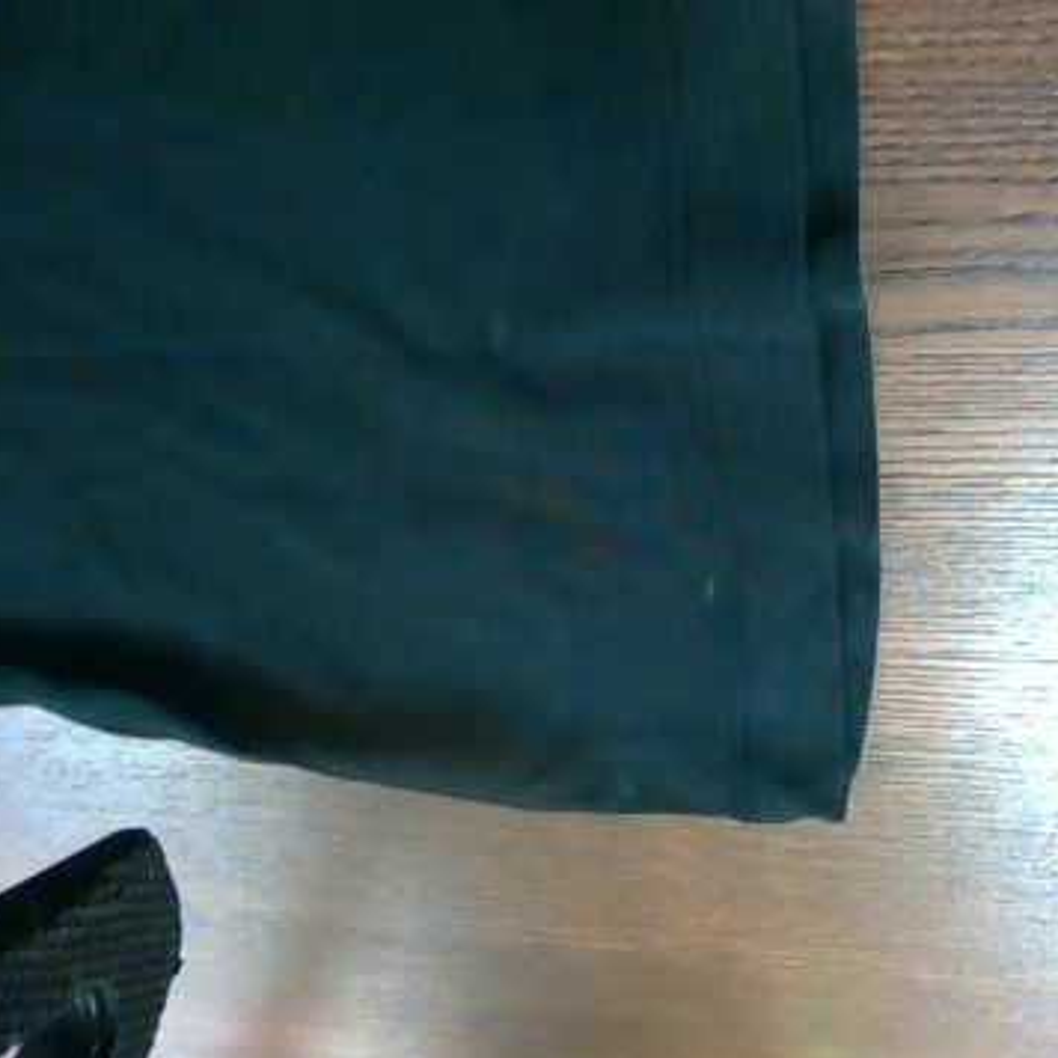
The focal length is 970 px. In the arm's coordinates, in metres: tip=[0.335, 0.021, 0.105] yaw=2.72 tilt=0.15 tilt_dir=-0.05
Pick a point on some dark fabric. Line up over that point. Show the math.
Dark fabric: pixel (280, 367)
Going straight down, the gripper lands at: (715, 446)
Offset right in the image ≈ -0.091 m
Offset up in the image ≈ 0.013 m
Image right, in the arm's axes = (cos(yaw), sin(yaw)) = (cos(2.72), sin(2.72)) = (-0.912, 0.409)
Image up, in the arm's axes = (-sin(yaw), cos(yaw)) = (-0.409, -0.912)
Move = offset right × image right + offset up × image up = -0.091 × (-0.912, 0.409) + 0.013 × (-0.409, -0.912) = (0.078, -0.049) m
New position = tip + move = (0.335, 0.021) + (0.078, -0.049) = (0.413, -0.028) m
Length of the move = √(0.078² + (-0.049)²) = 0.092 m
Already lined up (within 0.02 m)? 0.092 ≥ 0.02, so no
